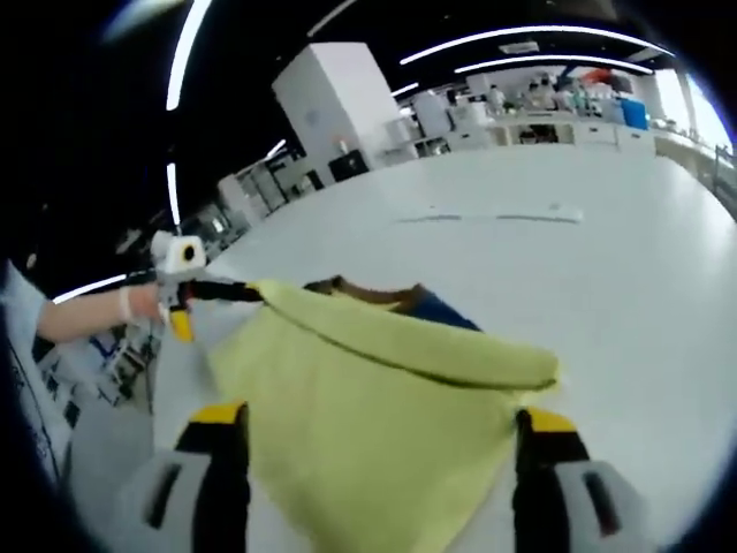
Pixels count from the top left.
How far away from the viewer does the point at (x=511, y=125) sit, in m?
approximately 1.56 m
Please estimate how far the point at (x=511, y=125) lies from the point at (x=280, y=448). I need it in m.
approximately 2.54 m
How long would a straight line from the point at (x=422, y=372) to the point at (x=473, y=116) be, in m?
approximately 2.32 m
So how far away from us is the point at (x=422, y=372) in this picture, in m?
approximately 0.15 m
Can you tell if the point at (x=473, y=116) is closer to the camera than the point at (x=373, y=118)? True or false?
true
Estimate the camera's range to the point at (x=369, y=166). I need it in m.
approximately 2.51 m
